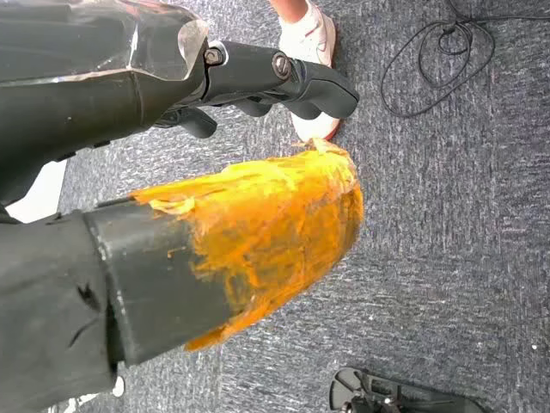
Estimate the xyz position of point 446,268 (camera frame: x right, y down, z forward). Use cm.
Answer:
(24.4, 8.8, 54.0)

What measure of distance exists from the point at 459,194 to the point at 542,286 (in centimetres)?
15.2

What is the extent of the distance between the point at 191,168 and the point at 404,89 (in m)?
0.474

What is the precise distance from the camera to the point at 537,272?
1.592 ft

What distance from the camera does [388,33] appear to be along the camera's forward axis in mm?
641

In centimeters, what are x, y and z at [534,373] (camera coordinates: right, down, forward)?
(32.0, 20.7, 47.2)

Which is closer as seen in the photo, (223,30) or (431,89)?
(431,89)

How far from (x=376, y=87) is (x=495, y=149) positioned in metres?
0.211

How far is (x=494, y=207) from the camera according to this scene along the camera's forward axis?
0.521 m

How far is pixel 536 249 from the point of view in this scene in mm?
490

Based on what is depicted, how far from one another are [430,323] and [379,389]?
120mm

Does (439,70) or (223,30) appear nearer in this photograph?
(439,70)

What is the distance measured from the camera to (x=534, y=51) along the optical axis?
52.5 cm

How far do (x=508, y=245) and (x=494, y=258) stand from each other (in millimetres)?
24

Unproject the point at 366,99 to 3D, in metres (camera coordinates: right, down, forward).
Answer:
(0.157, -0.184, 0.642)

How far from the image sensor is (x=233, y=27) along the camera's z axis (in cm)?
83.7

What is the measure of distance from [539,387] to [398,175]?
0.325 m

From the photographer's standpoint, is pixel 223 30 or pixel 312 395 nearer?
pixel 312 395

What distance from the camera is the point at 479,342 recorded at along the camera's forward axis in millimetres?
505

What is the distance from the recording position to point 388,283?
0.577 metres

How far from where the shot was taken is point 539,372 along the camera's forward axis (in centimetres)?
46.9
